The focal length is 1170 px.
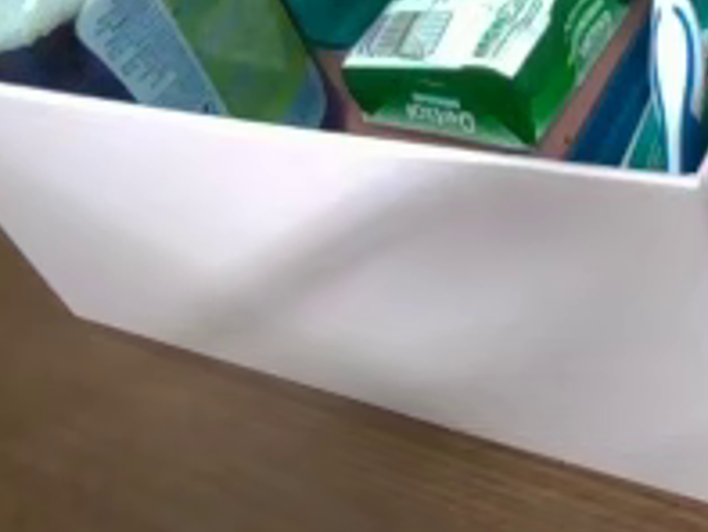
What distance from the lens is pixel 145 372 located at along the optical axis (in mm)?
301

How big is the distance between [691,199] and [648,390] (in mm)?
55

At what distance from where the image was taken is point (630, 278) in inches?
6.81

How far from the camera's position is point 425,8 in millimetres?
297

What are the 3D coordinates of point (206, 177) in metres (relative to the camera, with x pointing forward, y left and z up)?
(0.214, 0.026, 0.016)

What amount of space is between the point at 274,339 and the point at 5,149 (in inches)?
2.79

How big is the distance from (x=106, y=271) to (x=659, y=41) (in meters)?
0.141

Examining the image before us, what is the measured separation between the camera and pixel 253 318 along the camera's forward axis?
0.258 metres

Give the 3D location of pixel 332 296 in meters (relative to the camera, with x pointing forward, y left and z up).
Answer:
(0.229, 0.004, -0.006)

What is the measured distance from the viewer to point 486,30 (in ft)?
0.929

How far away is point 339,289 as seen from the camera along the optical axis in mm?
225

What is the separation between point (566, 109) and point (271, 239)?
4.14 inches

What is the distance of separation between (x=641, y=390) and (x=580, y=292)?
2.7cm

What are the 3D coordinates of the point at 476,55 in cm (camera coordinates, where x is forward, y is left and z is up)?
(27.9, -3.0, 5.1)

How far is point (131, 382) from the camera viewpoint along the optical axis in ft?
0.984

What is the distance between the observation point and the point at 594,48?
302 mm

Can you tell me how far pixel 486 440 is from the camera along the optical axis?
25.0cm
